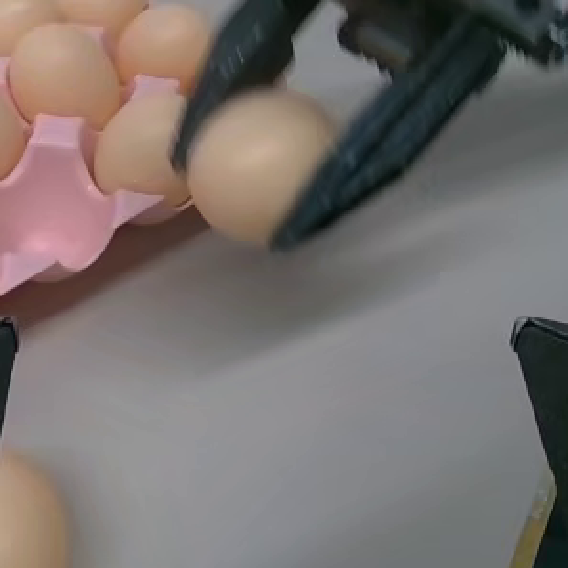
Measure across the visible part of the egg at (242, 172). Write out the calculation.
True size ~ 4.1 cm
Edge pixels: (208, 223), (297, 92)
Apparent size = sqrt((297 - 208)**2 + (223 - 92)**2) = 158 px
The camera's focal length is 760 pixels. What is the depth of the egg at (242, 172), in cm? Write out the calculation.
Distance = focal length * true size / apparent size = 760 * 4.1 / 158 = 19.7 cm
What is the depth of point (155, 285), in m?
0.27
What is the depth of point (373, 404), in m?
0.25
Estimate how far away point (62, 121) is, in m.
0.26
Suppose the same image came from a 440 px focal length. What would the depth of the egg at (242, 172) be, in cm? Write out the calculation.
Distance = focal length * true size / apparent size = 440 * 4.1 / 158 = 11.4 cm
